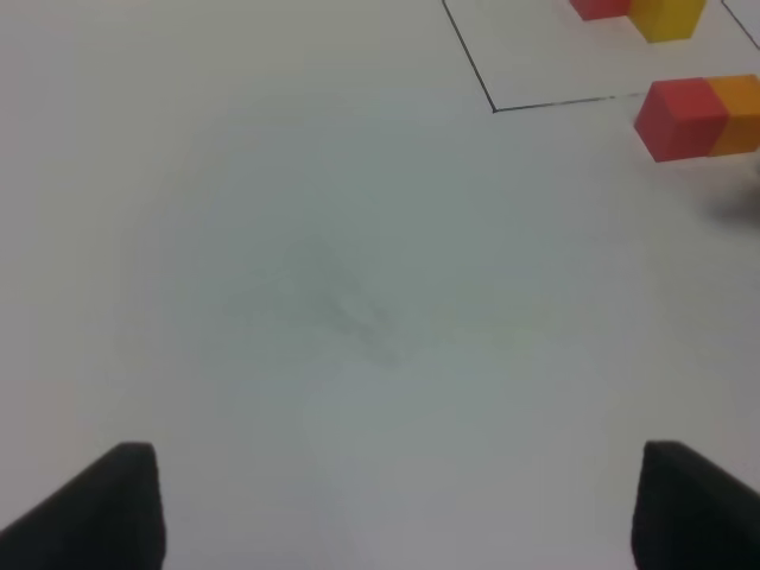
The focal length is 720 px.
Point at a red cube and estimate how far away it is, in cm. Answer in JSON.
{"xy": [677, 116], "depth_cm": 42.8}
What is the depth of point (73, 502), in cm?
10.0
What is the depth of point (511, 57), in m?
0.507
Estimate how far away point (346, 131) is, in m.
0.451
